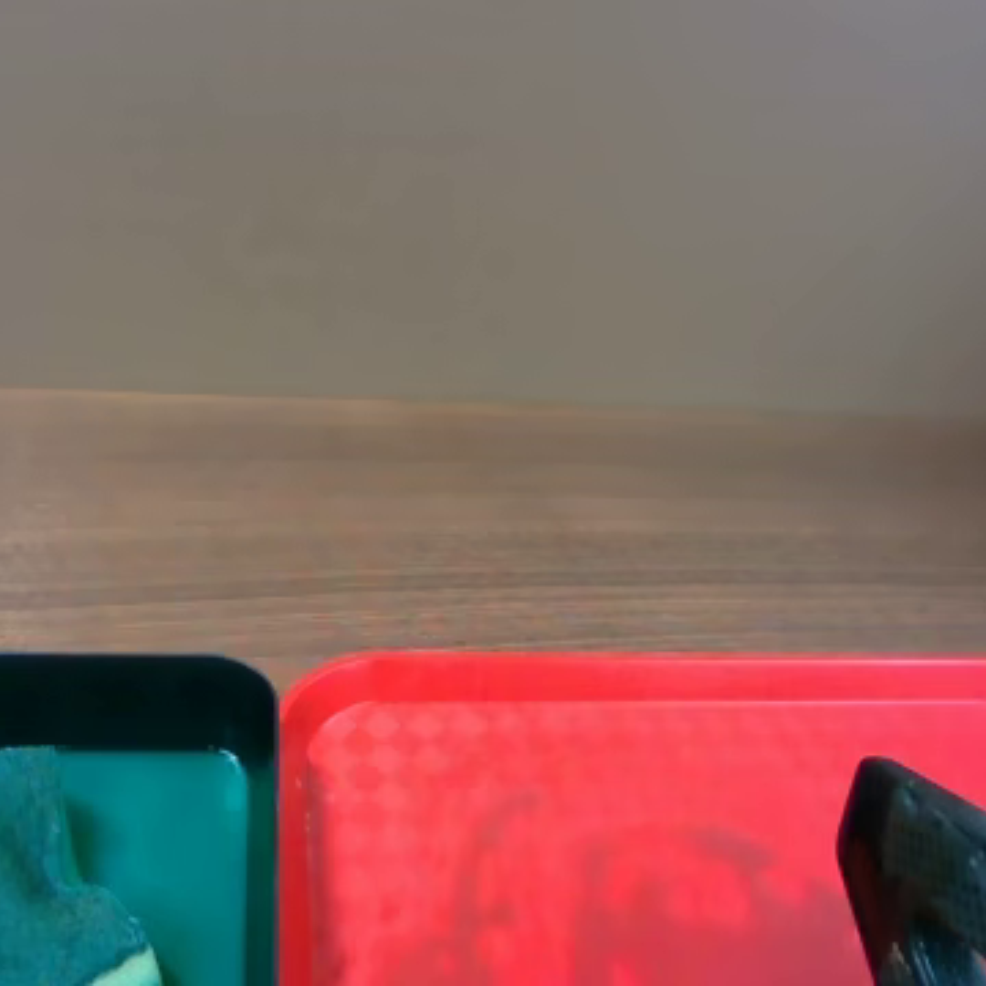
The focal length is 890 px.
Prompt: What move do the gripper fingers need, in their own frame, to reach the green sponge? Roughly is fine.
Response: To land the fingertips on the green sponge, translate the gripper 9 cm to the left, 13 cm down and 8 cm forward.

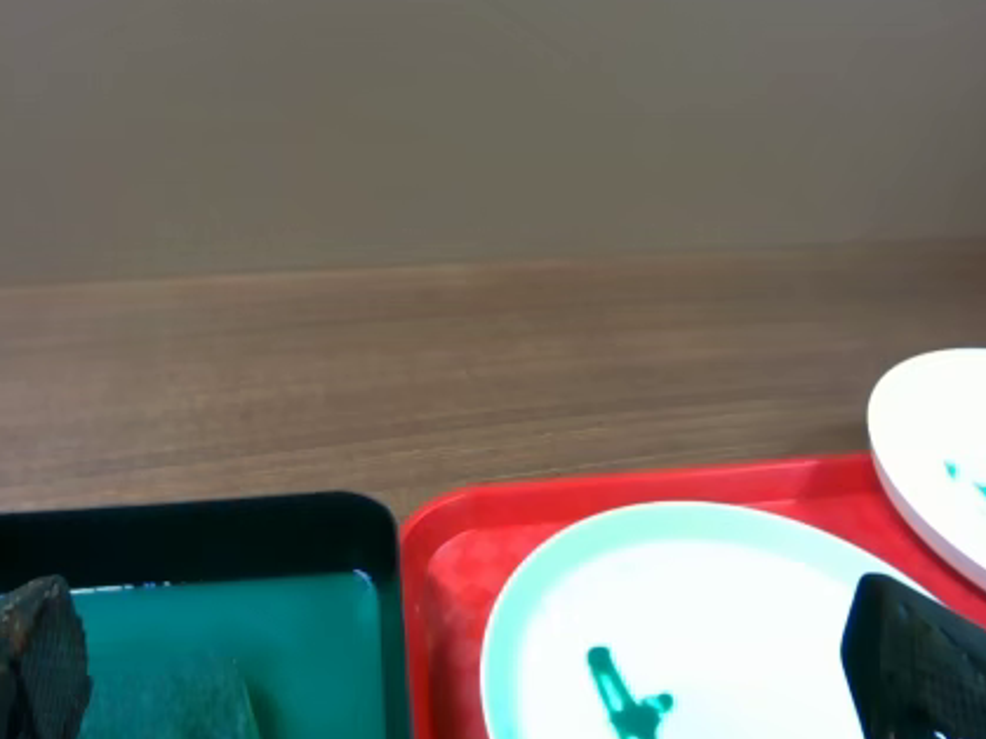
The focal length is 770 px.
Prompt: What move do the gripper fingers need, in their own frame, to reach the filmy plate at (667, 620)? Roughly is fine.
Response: To land the fingertips on the filmy plate at (667, 620), translate the gripper 8 cm to the right, 16 cm down and 16 cm forward.

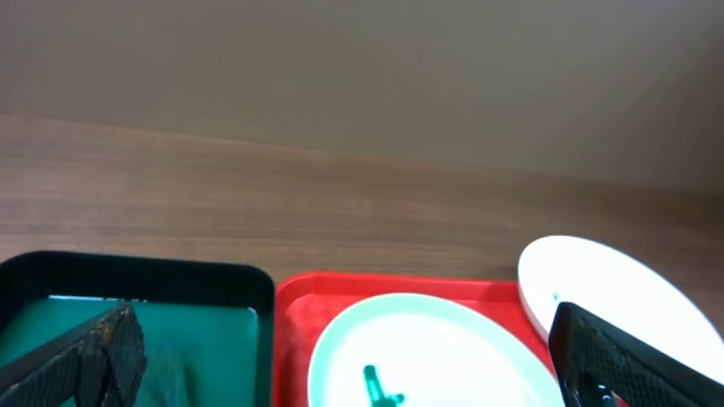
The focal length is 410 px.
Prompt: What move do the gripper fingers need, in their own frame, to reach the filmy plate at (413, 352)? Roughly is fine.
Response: To land the fingertips on the filmy plate at (413, 352), translate the gripper 5 cm to the right, 19 cm down and 16 cm forward.

